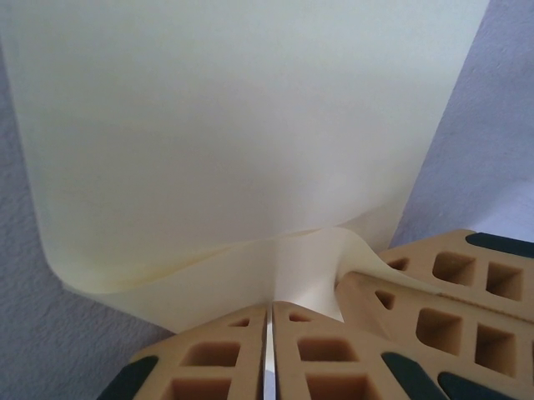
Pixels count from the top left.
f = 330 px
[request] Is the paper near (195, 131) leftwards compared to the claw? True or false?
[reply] true
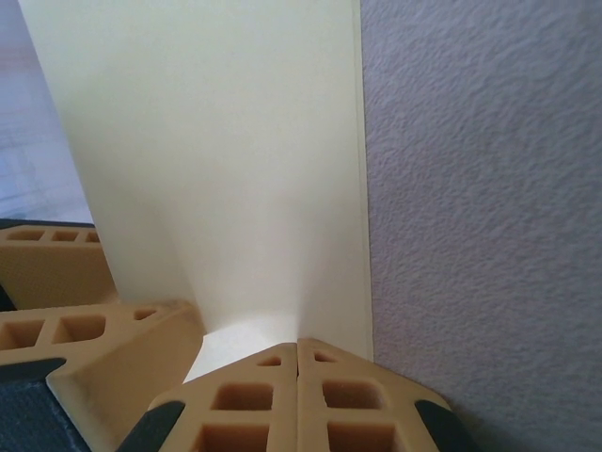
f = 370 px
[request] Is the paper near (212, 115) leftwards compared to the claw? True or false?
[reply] true
